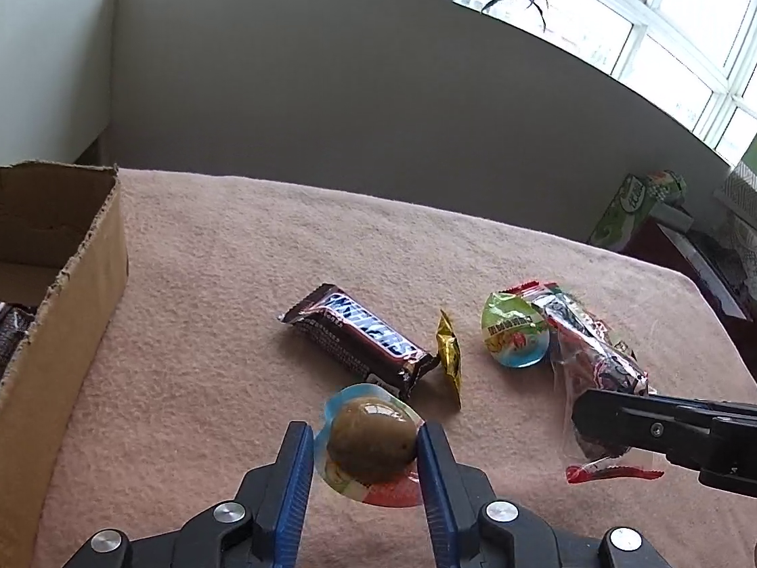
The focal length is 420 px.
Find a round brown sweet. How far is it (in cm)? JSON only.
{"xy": [371, 439], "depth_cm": 11.1}
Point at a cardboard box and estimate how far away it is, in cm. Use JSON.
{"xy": [28, 231], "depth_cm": 17.3}
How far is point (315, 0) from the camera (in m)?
0.50
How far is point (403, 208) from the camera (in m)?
0.32
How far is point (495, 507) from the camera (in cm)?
7.6
